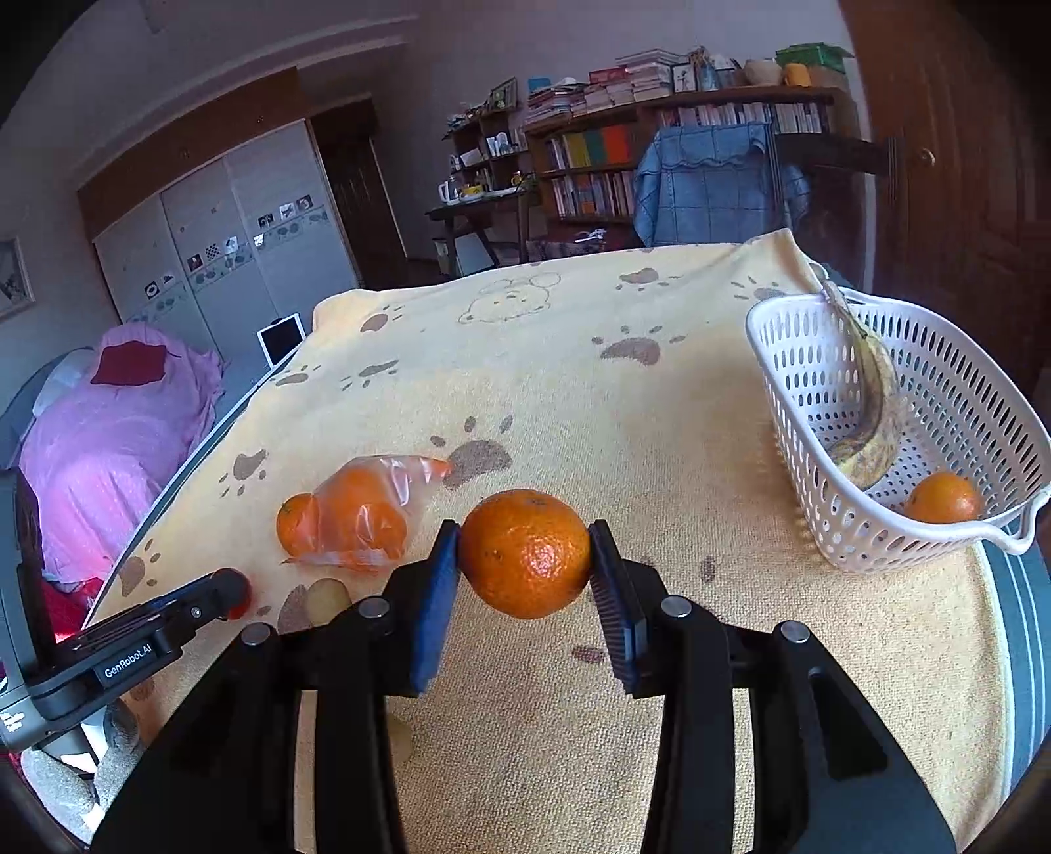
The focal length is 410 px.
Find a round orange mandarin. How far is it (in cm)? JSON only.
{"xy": [526, 552], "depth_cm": 10.1}
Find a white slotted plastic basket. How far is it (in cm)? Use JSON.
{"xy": [822, 420], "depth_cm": 19.7}
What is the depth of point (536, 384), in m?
0.293
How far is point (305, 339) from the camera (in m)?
0.516
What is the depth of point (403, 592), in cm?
8.5
